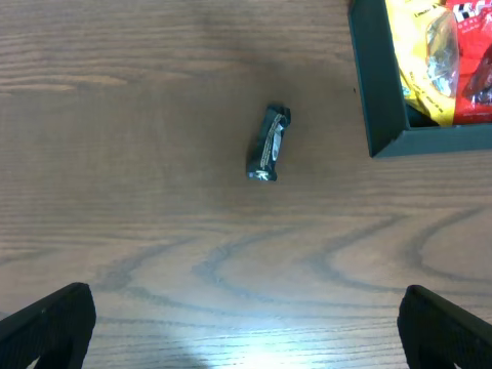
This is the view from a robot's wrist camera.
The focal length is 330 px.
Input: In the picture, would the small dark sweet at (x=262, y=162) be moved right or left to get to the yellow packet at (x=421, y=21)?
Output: right
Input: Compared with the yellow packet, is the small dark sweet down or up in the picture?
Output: down
